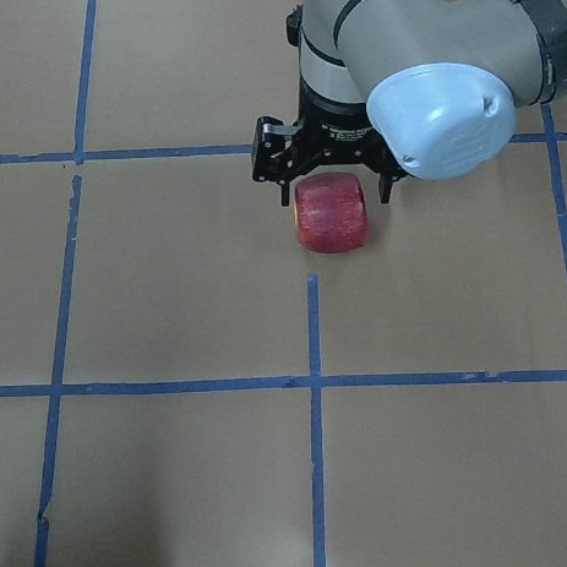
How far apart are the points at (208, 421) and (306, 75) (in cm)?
34.0
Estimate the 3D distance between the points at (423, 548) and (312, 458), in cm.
11.7
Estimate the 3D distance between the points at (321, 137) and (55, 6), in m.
0.45
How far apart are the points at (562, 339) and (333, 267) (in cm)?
22.2
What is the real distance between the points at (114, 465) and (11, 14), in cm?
51.4
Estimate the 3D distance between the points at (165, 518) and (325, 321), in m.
0.22
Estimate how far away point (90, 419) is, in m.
0.78
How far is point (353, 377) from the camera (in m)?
0.79
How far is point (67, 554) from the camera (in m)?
0.74
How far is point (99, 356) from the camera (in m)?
0.80
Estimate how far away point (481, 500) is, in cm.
73.9
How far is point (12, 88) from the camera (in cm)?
93.7
